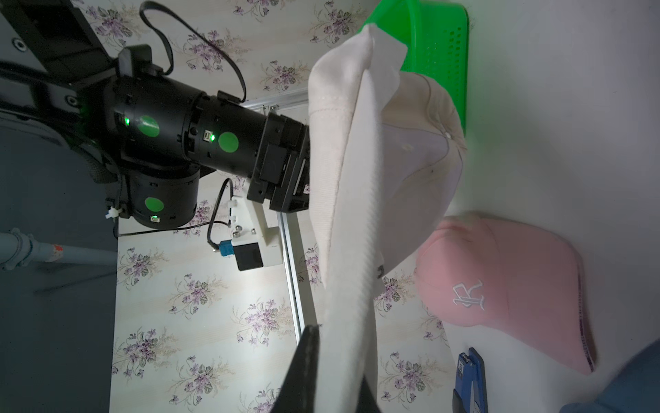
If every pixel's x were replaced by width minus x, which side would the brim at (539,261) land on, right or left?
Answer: left
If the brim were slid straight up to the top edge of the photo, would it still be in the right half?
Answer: yes
